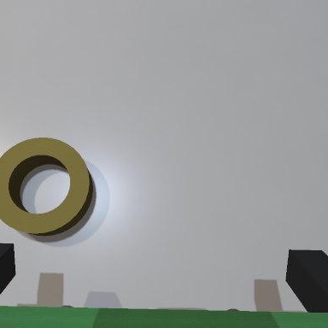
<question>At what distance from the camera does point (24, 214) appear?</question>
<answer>Roughly 17.2 cm.</answer>
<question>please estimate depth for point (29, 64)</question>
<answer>Roughly 21.6 cm.</answer>
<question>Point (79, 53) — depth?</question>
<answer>Roughly 22.1 cm.</answer>
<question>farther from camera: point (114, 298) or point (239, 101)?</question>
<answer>Point (239, 101).</answer>
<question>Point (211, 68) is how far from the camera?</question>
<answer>Roughly 22.7 cm.</answer>
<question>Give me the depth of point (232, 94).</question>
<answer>Roughly 22.4 cm.</answer>
